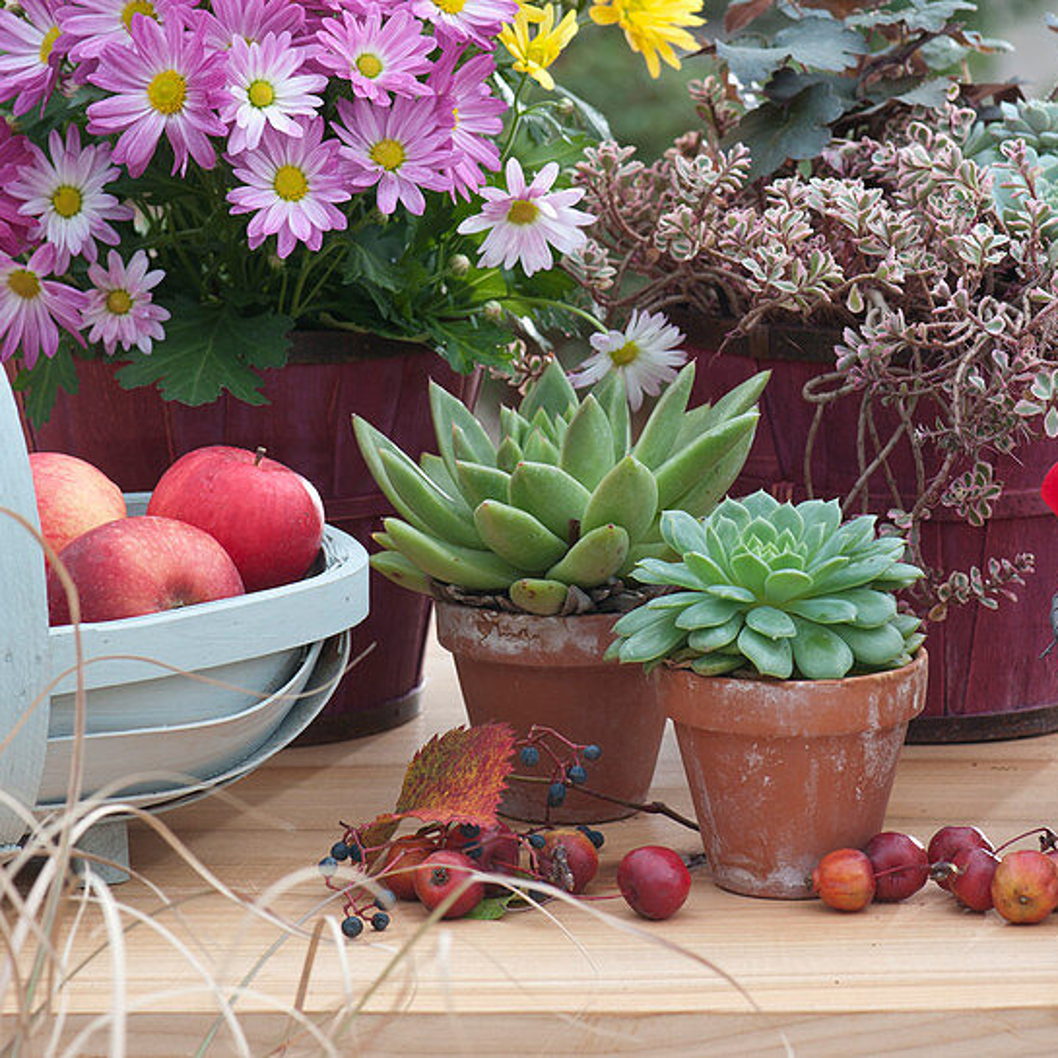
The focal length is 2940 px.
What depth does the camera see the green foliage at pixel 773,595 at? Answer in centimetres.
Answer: 90 centimetres
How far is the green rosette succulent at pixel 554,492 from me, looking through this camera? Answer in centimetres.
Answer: 94 centimetres
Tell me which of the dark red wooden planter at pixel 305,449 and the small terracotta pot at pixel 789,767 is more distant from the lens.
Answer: the dark red wooden planter
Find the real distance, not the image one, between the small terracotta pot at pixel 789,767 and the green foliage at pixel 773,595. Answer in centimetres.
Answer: 5 centimetres
